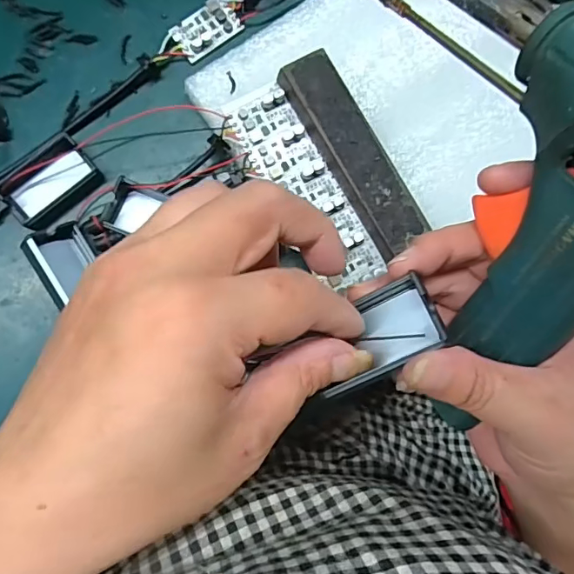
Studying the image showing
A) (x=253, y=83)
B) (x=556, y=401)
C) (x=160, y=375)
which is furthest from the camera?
(x=253, y=83)

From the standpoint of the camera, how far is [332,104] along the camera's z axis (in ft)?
0.90

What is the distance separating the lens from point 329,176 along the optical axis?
0.941 ft

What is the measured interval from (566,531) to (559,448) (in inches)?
3.19

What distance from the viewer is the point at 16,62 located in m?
0.28

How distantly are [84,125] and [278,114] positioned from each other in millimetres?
114

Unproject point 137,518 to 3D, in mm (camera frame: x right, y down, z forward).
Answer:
(-37, 58, 123)

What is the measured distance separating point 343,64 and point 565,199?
181 mm

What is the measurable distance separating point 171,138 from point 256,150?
0.06 meters

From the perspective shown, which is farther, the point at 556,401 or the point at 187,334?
the point at 556,401

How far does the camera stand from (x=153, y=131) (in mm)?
298

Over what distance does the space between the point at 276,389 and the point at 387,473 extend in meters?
0.23

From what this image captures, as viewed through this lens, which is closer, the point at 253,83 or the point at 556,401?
the point at 556,401

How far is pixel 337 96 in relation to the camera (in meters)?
0.27

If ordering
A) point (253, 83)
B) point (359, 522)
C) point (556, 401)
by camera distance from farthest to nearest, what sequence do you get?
point (253, 83) > point (359, 522) > point (556, 401)

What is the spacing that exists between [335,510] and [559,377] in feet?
0.42

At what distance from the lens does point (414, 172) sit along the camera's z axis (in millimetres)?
296

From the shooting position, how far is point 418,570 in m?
0.19

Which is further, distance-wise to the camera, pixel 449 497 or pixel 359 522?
pixel 449 497

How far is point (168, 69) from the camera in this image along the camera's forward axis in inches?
11.65

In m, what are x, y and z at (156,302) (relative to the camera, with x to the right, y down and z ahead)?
(-0.032, 0.004, 0.121)

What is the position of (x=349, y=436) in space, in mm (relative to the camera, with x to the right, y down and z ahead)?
(46, 110, 360)

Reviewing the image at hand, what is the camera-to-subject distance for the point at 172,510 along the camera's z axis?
128mm
